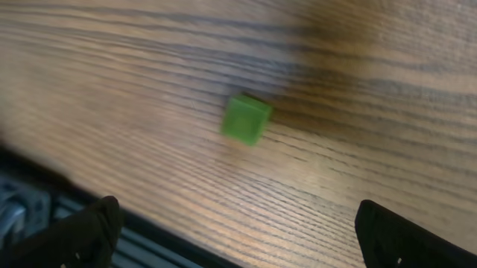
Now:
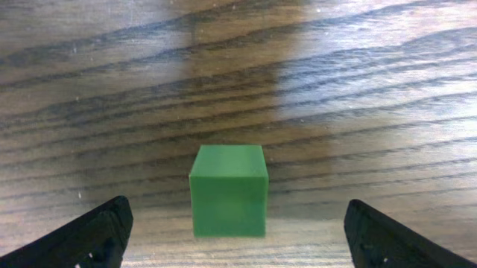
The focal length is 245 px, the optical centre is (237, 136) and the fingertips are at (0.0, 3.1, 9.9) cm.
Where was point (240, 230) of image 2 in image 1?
[242, 136]
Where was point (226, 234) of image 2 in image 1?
[234, 135]
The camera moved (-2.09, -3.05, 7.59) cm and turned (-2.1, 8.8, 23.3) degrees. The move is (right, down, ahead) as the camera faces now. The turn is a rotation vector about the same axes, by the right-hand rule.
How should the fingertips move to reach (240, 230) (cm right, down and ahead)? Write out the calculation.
Same point in image 1: (242, 136)
Lens distortion: small
Without the rotation = (242, 136) rotated by (2.1, -8.8, -23.3) degrees = (203, 133)
Shift in y = 133 - 230 = -97 px
Pixels from centre = 133 - 136 = -3 px
Depth = (focal length * move down - pixels from centre * move ahead) / shift = (245 * (-3.05) - (-3) * 7.59) / (-97) = (-747.25 - (-22.77)) / (-97) = -724.48 / (-97) = 7.5 cm
Right of the camera = (x - centre x) * depth / focal length = (240 - 237) * 7.5 / 245 = 0.1 cm
Down from the camera = (y - centre y) * depth / focal length = (230 - 136) * 7.5 / 245 = 2.9 cm
From the fingertips = (right, down, depth) - fingertips = (0.1, 2.9, 7.5) - (0.0, 3.1, 9.9) = (0.1, -0.2, -2.4) cm
Between the fingers? maybe
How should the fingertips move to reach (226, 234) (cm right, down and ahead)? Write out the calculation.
Same point in image 1: (234, 135)
Lens distortion: small
Without the rotation = (234, 135) rotated by (2.1, -8.8, -23.3) degrees = (195, 135)
Shift in y = 135 - 234 = -99 px
Pixels from centre = 135 - 136 = -1 px
Depth = (focal length * move down - pixels from centre * move ahead) / shift = (245 * (-3.05) - (-1) * 7.59) / (-99) = (-747.25 - (-7.59)) / (-99) = -739.66 / (-99) = 7.5 cm
Right of the camera = (x - centre x) * depth / focal length = (226 - 237) * 7.5 / 245 = -0.3 cm
Down from the camera = (y - centre y) * depth / focal length = (234 - 136) * 7.5 / 245 = 3.0 cm
From the fingertips = (right, down, depth) - fingertips = (-0.3, 3.0, 7.5) - (0.0, 3.1, 9.9) = (-0.3, -0.1, -2.4) cm
Between the fingers? maybe
